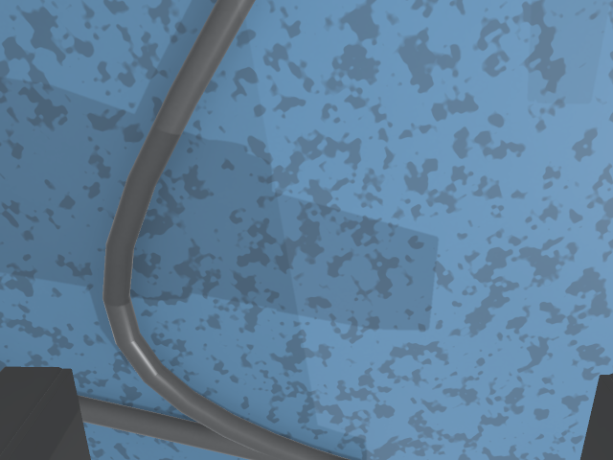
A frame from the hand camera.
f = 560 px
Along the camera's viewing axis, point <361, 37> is 10.1 centimeters out.
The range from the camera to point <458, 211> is 11.3 centimeters.
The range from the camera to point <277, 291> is 12.3 centimeters.
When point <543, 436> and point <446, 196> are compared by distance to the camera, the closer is point <446, 196>.
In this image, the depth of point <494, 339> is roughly 12.5 centimeters.
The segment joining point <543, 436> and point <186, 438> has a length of 8.6 centimeters.
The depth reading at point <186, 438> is 13.4 centimeters.
